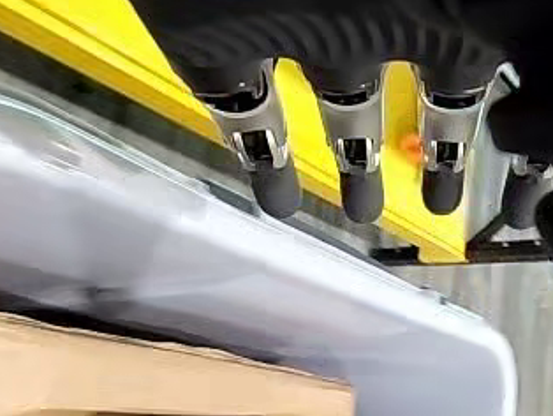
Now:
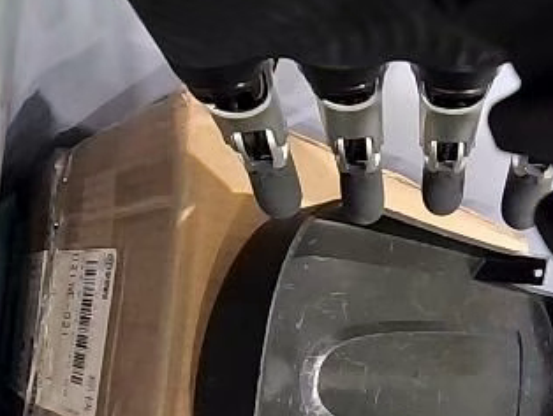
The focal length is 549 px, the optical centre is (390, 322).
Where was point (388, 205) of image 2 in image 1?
[206, 385]
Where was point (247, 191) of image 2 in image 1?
[44, 405]
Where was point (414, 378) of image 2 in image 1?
out of view
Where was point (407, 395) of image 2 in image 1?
out of view
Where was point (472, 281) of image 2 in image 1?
out of view
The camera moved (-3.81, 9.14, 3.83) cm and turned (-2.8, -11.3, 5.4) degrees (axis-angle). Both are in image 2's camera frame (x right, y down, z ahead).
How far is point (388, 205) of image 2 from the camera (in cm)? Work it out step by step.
Same point in image 1: (206, 385)
Lens distortion: small
With the camera's turn undone = (206, 385) rotated by (2.8, 11.3, -5.4) degrees = (326, 367)
Parallax in y = 367 − 205 = 162 px
Pixels from centre = 367 − 322 = 45 px
Depth = (focal length × move down − pixels from centre × move ahead) / parallax = (549 × 9.14 − 45 × 3.83) / 162 = (5017.86 − 172.35) / 162 = 4845.51 / 162 = 29.9 cm
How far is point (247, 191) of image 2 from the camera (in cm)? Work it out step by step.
Same point in image 1: (44, 405)
Lens distortion: small
With the camera's turn undone = (44, 405) rotated by (2.8, 11.3, -5.4) degrees = (189, 395)
Parallax in y = 395 − 191 = 204 px
Pixels from centre = 395 − 322 = 73 px
Depth = (focal length × move down − pixels from centre × move ahead) / parallax = (549 × 9.14 − 73 × 3.83) / 204 = (5017.86 − 279.59) / 204 = 4738.27 / 204 = 23.2 cm
